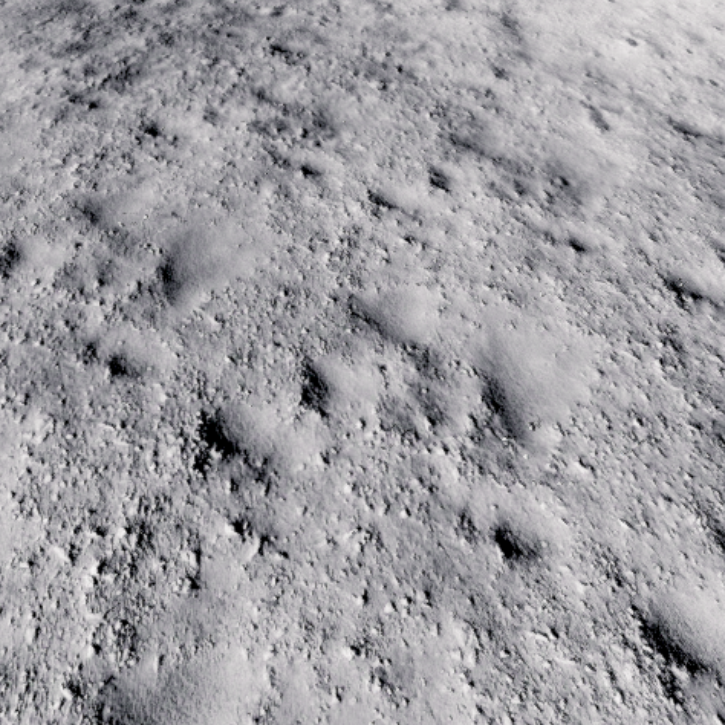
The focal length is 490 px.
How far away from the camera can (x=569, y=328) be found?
5.71 meters

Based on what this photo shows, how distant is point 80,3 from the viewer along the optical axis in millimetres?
11473

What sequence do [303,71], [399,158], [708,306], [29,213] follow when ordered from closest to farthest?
[708,306] → [29,213] → [399,158] → [303,71]

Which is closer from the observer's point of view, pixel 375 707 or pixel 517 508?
pixel 375 707

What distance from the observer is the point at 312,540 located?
4259 millimetres

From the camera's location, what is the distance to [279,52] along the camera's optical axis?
32.7ft

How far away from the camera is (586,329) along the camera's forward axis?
5.70 meters

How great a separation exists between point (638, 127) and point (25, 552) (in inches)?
409

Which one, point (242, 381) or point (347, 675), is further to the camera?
point (242, 381)

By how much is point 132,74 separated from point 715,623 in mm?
11567

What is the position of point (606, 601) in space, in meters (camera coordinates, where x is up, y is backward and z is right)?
(-1.92, -4.13, 1.99)

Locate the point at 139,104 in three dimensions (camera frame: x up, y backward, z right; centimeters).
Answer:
(453, -827, -389)

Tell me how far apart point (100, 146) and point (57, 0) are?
781 cm

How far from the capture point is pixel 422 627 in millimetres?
3958

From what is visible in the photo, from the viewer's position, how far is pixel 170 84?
8.79 m

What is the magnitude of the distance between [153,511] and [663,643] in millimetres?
4237

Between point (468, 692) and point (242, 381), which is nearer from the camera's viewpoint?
point (468, 692)

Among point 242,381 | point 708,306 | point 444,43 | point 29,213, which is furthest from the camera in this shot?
point 444,43

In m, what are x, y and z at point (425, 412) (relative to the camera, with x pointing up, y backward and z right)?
(-0.48, -5.05, 0.65)

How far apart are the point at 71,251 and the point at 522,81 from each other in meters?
8.68

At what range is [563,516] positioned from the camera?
4490mm

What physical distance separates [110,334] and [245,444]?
80.0 inches

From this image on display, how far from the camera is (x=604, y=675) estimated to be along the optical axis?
3.85m
